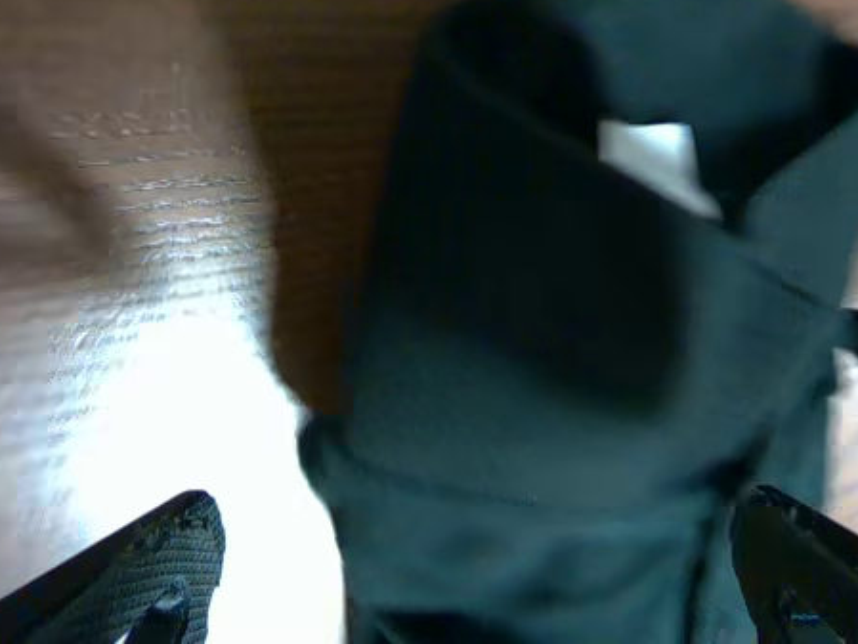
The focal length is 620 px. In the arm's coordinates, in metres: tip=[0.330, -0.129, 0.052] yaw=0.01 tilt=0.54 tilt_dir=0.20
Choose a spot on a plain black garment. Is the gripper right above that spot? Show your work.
Plain black garment: at (482, 455)
Going straight down, the gripper lands at: (385, 413)
Offset right in the image ≈ 0.017 m
Offset up in the image ≈ -0.010 m
Image right, in the arm's axes = (cos(yaw), sin(yaw)) = (cos(0.01), sin(0.01)) = (1.000, 0.010)
Image up, in the arm's axes = (-sin(yaw), cos(yaw)) = (-0.010, 1.000)
Move = offset right × image right + offset up × image up = 0.017 × (1.000, 0.010) + (-0.010) × (-0.010, 1.000) = (0.017, -0.010) m
Target = tip + move = (0.330, -0.129) + (0.017, -0.010) = (0.347, -0.139) m
Distance to move = √(0.017² + (-0.010)²) = 0.01972 m
Lined up (within 0.02 m)? 0.01972 < 0.02, so yes
